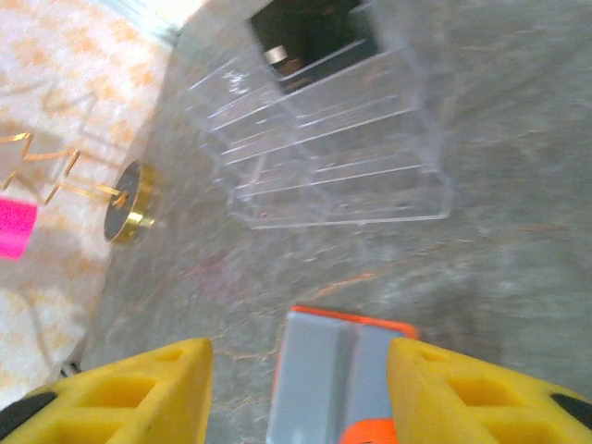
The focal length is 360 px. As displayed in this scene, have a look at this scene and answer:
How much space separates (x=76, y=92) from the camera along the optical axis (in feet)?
2.334

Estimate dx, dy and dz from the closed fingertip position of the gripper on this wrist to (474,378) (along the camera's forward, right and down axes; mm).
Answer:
(-23, 34, -4)

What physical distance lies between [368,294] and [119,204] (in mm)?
553

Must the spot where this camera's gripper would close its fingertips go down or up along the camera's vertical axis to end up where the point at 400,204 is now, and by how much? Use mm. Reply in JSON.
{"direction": "up", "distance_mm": 45}

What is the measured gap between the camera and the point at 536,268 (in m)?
0.176

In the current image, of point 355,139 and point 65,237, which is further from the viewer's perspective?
point 65,237

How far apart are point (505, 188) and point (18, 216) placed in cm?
57.4

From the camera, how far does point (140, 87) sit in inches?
31.37

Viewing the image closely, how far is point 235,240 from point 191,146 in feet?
0.751

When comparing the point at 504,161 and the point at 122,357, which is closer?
the point at 504,161

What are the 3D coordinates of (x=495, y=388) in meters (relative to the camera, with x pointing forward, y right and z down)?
(0.069, 0.038, 0.033)

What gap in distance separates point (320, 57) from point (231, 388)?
27.2 centimetres

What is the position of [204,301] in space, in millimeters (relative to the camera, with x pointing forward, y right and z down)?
(385, -101, 88)

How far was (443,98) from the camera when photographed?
24.4 centimetres

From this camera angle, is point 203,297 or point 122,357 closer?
point 203,297

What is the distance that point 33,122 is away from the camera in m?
0.663

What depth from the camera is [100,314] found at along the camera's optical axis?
24.18 inches

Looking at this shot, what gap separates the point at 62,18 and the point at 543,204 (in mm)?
869

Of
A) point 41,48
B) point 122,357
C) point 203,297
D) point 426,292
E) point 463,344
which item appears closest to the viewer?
point 463,344

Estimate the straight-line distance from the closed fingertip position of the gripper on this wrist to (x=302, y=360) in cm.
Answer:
17.9

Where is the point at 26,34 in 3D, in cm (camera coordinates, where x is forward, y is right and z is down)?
(65.8, -50.1, -33.8)

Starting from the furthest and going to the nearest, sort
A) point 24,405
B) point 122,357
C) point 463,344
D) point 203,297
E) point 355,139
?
point 122,357 > point 203,297 > point 355,139 > point 463,344 > point 24,405

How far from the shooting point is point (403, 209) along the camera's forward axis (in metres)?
0.240

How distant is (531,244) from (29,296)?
0.773 meters

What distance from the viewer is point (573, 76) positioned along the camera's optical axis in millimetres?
189

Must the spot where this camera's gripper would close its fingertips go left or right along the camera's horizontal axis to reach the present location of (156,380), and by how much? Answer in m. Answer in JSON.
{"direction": "left", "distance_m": 0.028}

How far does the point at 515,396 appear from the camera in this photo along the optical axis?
2.51 inches
